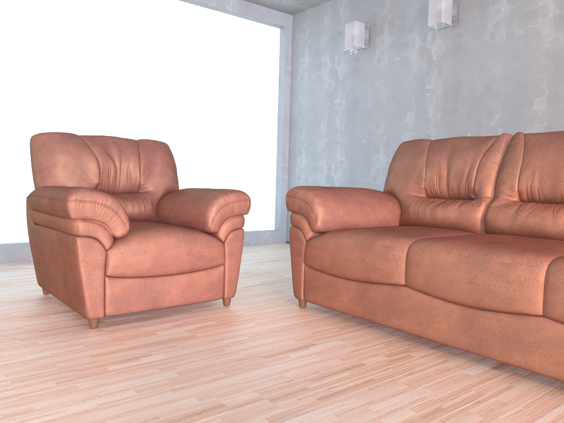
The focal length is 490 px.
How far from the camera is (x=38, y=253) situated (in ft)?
8.58

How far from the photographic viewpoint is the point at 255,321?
2350 millimetres

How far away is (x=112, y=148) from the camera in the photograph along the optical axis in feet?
9.38

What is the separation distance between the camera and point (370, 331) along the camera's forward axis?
2244 mm

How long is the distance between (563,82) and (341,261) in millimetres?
2077

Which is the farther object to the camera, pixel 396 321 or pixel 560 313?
pixel 396 321

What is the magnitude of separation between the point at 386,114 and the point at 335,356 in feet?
9.45

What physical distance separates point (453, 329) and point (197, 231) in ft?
4.26

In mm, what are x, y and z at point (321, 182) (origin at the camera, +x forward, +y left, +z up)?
(4967, -400, 300)

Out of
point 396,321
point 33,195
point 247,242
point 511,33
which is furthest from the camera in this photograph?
point 247,242

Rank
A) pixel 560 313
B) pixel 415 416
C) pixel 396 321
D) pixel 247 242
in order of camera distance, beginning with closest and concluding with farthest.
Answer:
pixel 415 416, pixel 560 313, pixel 396 321, pixel 247 242

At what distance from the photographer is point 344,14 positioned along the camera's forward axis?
468cm

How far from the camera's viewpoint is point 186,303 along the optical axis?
2430 millimetres

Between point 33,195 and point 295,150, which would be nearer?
point 33,195

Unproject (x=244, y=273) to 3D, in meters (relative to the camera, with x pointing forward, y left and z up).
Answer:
(3.56, 0.27, -0.45)

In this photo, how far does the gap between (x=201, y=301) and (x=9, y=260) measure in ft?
6.79

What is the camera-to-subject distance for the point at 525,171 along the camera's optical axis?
2356 mm

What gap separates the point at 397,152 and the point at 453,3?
5.10 ft

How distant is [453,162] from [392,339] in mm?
1091

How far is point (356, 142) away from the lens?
459 centimetres

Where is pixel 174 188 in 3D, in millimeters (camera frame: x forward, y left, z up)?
(3073, 677, 147)

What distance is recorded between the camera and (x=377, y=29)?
4.37 m

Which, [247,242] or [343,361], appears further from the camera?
[247,242]
